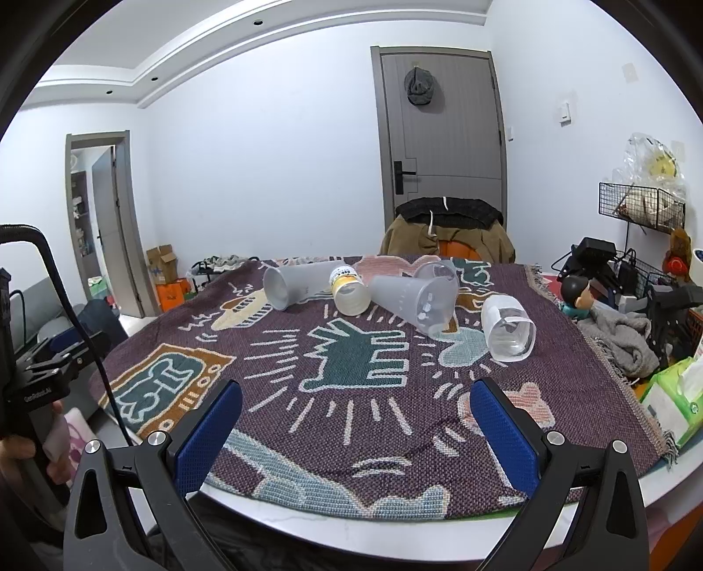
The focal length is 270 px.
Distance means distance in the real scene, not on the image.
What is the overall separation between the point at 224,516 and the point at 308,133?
2.09 metres

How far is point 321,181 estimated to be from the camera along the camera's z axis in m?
1.83

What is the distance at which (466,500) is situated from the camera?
15.9cm

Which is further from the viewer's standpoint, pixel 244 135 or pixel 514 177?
pixel 244 135

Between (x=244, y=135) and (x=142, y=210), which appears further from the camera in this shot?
(x=142, y=210)

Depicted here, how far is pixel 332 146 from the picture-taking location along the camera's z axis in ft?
5.58

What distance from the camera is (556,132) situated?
80.3 cm

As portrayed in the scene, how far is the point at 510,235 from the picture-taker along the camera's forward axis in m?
1.65

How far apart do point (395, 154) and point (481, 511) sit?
1.93m

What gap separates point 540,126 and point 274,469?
5.386 ft

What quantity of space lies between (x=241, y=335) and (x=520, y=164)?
174.5cm

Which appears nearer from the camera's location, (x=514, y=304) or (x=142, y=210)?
(x=514, y=304)

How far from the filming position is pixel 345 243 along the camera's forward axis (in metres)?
2.00

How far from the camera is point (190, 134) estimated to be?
1.75 m

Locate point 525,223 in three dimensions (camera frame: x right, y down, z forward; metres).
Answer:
(1.036, -0.479, 1.373)

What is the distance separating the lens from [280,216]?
198.1cm

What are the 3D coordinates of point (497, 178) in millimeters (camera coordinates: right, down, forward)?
(1010, -880, 1593)

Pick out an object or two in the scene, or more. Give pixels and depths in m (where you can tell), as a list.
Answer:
- yellow-and-white cup [349, 292]: 0.466 m
- jacket [448, 233]: 1.165 m
- small clear cup [508, 327]
- grey cloth [624, 338]
- figurine [580, 292]: 0.346 m
- tissue pack [677, 400]
